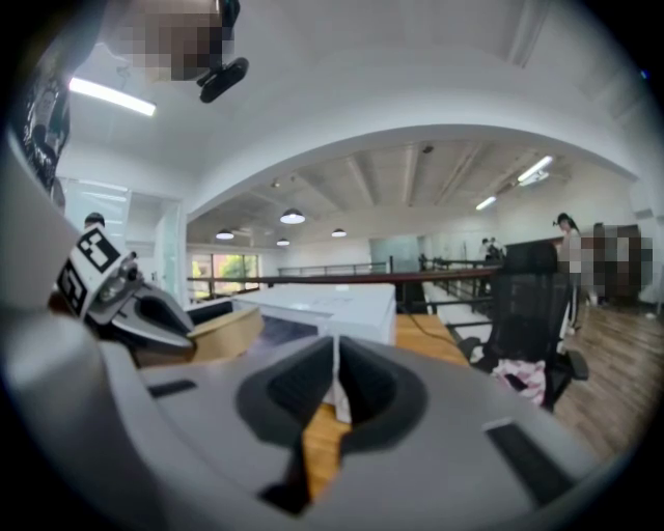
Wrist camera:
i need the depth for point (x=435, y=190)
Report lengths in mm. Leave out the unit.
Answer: 4510
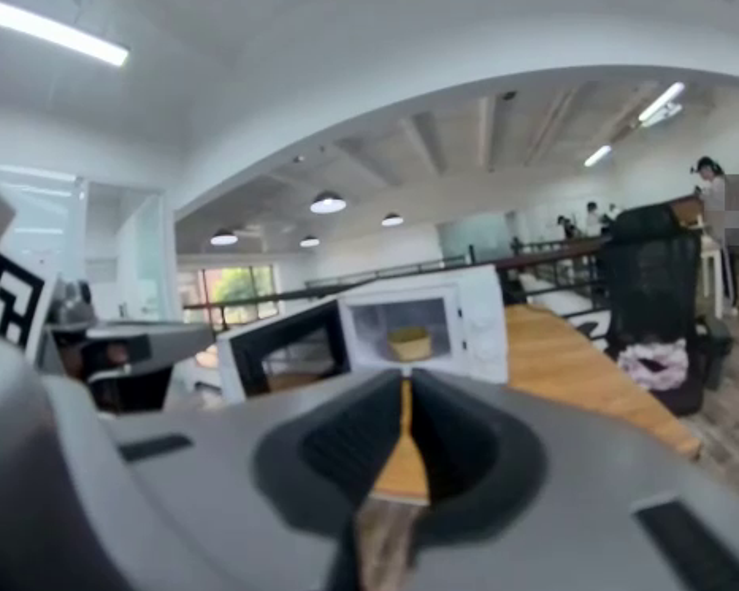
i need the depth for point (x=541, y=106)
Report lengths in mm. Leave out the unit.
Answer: 2718
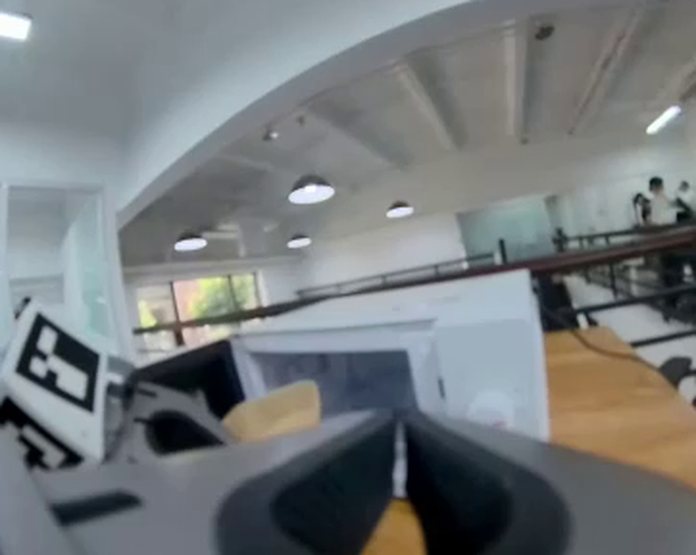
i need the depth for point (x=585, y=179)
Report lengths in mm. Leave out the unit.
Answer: 4047
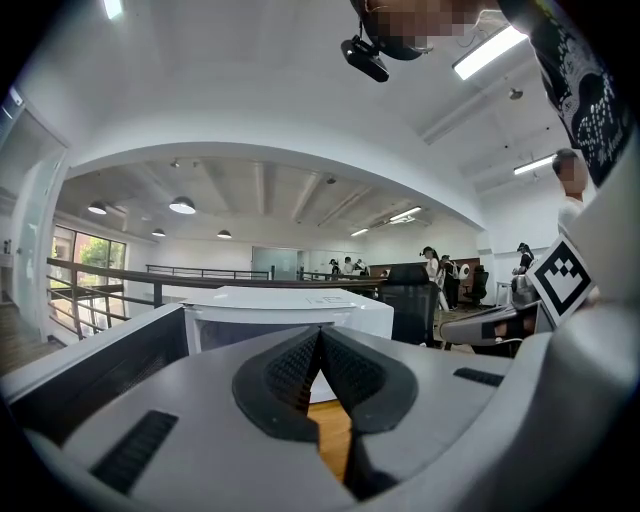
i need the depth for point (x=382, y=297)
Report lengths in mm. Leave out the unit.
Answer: 1203
